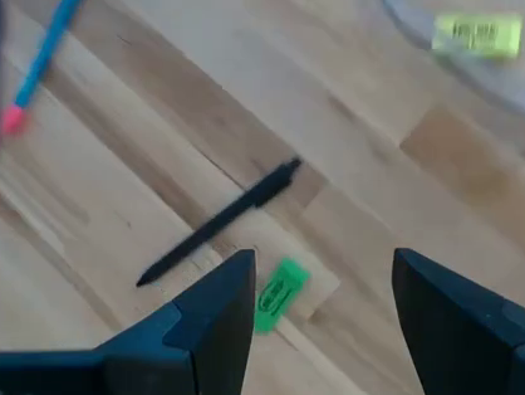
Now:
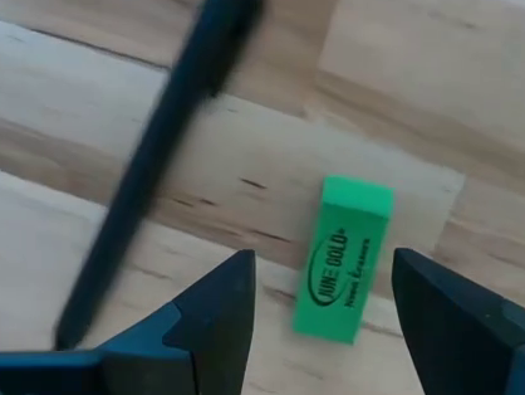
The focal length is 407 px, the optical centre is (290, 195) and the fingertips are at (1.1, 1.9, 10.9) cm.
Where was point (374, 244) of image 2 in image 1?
[293, 292]
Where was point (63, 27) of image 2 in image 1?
[210, 155]
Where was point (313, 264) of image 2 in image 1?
[264, 292]
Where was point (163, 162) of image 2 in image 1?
[225, 224]
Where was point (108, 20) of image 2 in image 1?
[230, 163]
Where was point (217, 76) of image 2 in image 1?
[261, 202]
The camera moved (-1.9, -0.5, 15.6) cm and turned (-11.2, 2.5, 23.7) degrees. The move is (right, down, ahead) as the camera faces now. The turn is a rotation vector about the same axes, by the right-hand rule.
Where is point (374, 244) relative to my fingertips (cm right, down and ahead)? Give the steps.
Same point in image 1: (293, 292)
Lens distortion: small
With the camera's turn undone = (293, 292) rotated by (11.2, -2.5, -23.7) degrees = (298, 207)
Shift in x = 298 - 374 = -76 px
Pixels from centre = 298 - 290 = 8 px
Depth = (focal length · move right - pixels from centre · move ahead) / shift = (407 · (-1.9) - 8 · 15.6) / (-76) = (-773.3 - 124.8) / (-76) = -898.1 / (-76) = 11.8 cm
Right of the camera = (x - centre x) · depth / focal length = (374 - 290) · 11.8 / 407 = 2.4 cm
Down from the camera = (y - centre y) · depth / focal length = (244 - 195) · 11.8 / 407 = 1.4 cm
Offset = (right, down, depth) - fingertips = (2.4, 1.4, 11.8) - (1.1, 1.9, 10.9) = (1.3, -0.5, 0.9) cm
Between the fingers? maybe
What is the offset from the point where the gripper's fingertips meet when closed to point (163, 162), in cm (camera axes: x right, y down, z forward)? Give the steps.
Same point in image 1: (225, 224)
Lens distortion: small
With the camera's turn undone = (225, 224) rotated by (11.2, -2.5, -23.7) degrees = (208, 174)
Shift in x = 208 - 163 = 45 px
Pixels from centre = 208 - 290 = -82 px
Depth = (focal length · move right - pixels from centre · move ahead) / shift = (407 · (-1.9) - (-82) · 15.6) / 45 = (-773.3 - (-1279.2)) / 45 = 505.9 / 45 = 11.2 cm
Right of the camera = (x - centre x) · depth / focal length = (163 - 290) · 11.2 / 407 = -3.5 cm
Down from the camera = (y - centre y) · depth / focal length = (162 - 195) · 11.2 / 407 = -0.9 cm
Offset = (right, down, depth) - fingertips = (-3.5, -0.9, 11.2) - (1.1, 1.9, 10.9) = (-4.6, -2.8, 0.3) cm
Between the fingers? no
